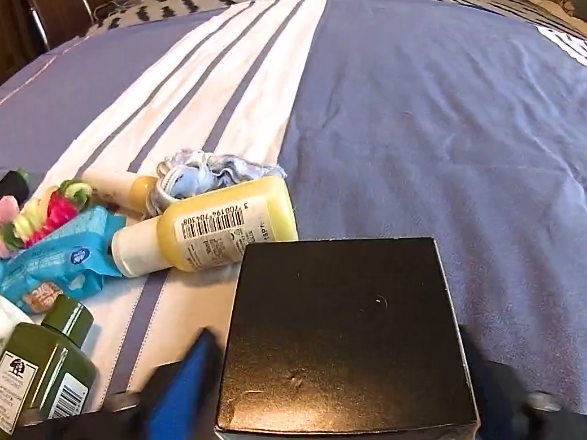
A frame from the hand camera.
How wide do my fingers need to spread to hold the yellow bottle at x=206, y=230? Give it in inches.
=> 1.1 inches
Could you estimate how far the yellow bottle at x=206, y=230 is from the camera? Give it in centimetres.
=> 12.7 centimetres
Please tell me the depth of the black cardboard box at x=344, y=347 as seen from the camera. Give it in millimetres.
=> 95 millimetres
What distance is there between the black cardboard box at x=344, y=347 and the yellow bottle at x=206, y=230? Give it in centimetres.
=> 7.0 centimetres
